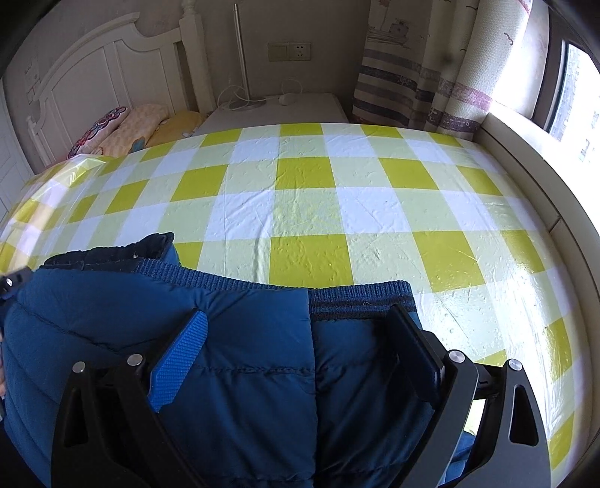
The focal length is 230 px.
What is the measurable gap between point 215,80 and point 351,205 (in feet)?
3.197

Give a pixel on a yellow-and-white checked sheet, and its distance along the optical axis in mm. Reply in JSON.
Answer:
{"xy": [311, 210], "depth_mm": 194}

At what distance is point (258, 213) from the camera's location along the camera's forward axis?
0.194m

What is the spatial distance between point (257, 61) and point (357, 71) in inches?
16.60

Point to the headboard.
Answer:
[94,75]

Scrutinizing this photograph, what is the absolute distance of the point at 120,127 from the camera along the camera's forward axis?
62.7 cm

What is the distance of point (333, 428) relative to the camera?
8.7 cm

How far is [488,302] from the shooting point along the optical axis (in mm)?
136

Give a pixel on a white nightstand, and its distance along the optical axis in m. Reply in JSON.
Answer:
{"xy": [278, 113], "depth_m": 0.696}

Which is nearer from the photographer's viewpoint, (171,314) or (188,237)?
(171,314)

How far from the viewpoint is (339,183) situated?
0.709ft

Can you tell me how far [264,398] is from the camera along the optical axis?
0.094 m

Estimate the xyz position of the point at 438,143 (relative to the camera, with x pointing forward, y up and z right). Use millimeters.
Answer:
(278, 156, 205)

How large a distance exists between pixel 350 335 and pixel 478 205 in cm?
21.2

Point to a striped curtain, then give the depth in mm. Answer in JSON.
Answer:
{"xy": [413, 75], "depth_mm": 465}

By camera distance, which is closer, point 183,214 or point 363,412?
point 363,412

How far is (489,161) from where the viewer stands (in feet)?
0.859

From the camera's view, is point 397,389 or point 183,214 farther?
point 183,214

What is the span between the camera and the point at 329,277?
0.514ft

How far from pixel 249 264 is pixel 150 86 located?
1.127m

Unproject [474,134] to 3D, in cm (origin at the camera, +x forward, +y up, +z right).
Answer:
(30.0, 21.0, 31.8)

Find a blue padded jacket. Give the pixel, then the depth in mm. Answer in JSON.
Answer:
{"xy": [233, 360], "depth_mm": 105}
